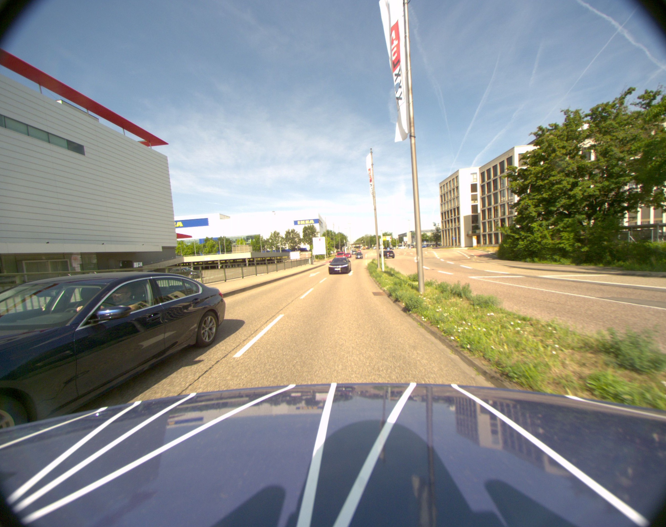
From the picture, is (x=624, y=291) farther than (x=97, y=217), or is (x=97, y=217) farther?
(x=97, y=217)

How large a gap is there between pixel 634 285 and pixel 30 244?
167 ft

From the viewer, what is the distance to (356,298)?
9905 millimetres

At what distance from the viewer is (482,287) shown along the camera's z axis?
1037 centimetres

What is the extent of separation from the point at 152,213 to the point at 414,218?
6001cm

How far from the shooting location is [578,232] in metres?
20.1

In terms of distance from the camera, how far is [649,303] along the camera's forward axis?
6.33 metres

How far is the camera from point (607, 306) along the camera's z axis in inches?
240

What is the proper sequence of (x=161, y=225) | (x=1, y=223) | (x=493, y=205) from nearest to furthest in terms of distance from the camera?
(x=1, y=223)
(x=161, y=225)
(x=493, y=205)

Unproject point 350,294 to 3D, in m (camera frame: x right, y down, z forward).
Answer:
(0.86, 1.45, 11.06)

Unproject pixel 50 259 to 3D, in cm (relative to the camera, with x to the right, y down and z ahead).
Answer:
(-4011, -55, 3353)

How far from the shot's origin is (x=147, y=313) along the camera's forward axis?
11.0ft

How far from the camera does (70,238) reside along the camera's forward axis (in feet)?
117

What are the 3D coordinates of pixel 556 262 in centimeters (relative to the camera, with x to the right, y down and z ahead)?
(2033, -10, 2121)

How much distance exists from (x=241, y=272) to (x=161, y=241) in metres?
46.3

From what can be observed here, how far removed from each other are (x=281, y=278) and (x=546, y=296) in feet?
52.1

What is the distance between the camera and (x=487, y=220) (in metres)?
66.3

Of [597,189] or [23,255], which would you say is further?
[23,255]

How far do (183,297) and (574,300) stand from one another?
34.5 feet

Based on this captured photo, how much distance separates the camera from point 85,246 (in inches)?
1305

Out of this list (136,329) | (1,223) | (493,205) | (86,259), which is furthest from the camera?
(493,205)

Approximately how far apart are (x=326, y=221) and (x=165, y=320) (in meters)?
59.3

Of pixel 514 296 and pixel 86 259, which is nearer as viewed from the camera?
pixel 514 296
